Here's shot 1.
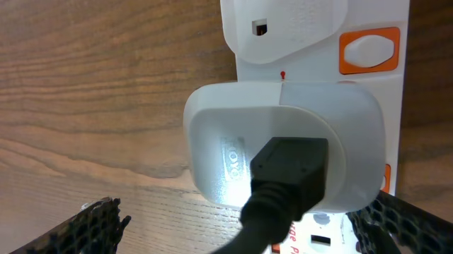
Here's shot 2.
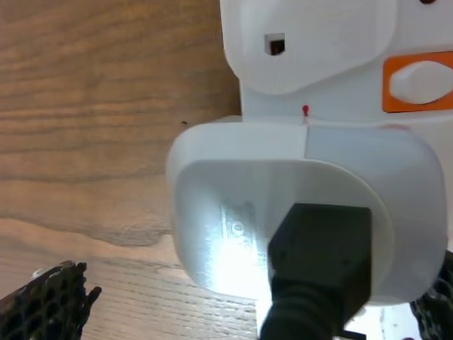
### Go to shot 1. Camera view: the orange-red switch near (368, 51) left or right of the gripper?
right

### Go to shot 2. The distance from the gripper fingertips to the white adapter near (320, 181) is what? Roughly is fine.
around 45 millimetres

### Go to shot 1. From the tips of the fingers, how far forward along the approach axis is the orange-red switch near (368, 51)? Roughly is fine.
around 17 millimetres

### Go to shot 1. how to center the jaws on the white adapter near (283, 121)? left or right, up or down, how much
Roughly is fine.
right by 18 millimetres; up by 44 millimetres

